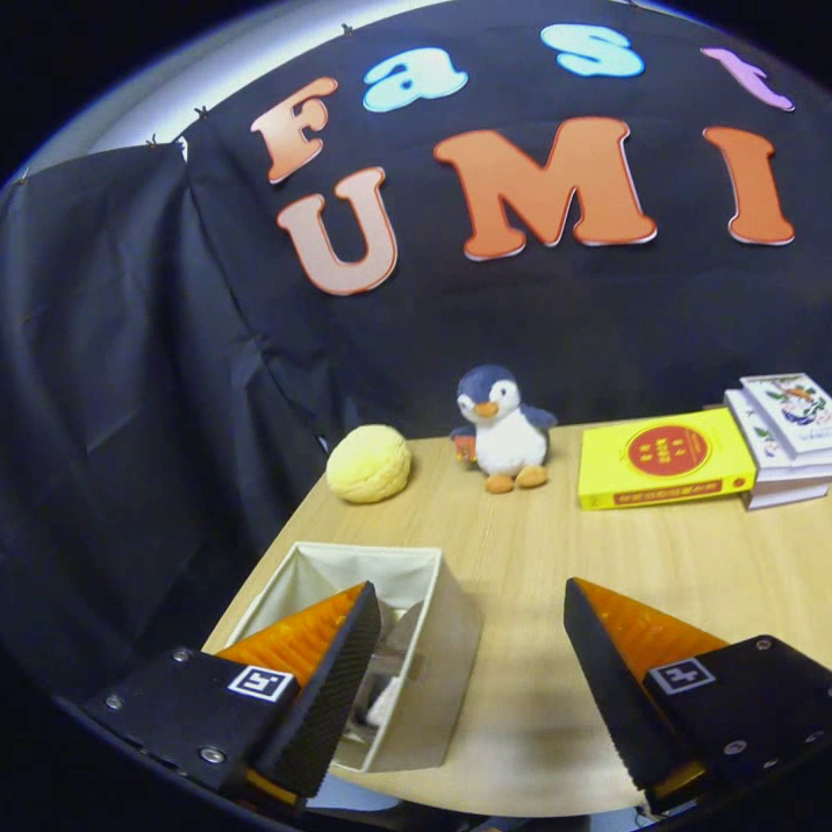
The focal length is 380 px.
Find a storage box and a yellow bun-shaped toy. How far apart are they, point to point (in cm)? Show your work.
Storage box: at (323, 567), depth ≈ 38.7 cm
Yellow bun-shaped toy: at (370, 460), depth ≈ 63.0 cm
Difference in the image plane ≈ 12.2 cm
Depth difference = 63.0 - 38.7 = 24.3 cm
Distance = sqrt(difference in the image plane^2 + depth difference^2) = sqrt(12.2^2 + 24.3^2) = 27.2 cm
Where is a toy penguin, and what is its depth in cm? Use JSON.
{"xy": [509, 425], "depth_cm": 58.7}
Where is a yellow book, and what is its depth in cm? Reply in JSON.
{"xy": [674, 457], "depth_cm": 50.0}
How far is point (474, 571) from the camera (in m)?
0.481
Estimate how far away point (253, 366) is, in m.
0.931
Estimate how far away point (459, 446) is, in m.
0.644
